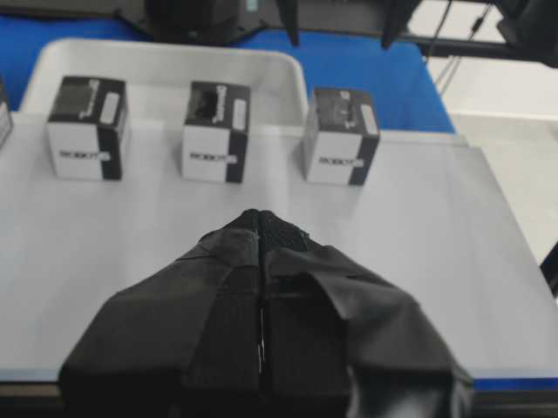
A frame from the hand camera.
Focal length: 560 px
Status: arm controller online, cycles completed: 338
What is the distance between the camera and pixel (26,37)? Roughly is fine.
67 cm
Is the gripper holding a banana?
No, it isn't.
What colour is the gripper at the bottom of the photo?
Black
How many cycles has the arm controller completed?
338 cycles
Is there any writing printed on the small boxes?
Yes, the small boxes have writing printed on them.
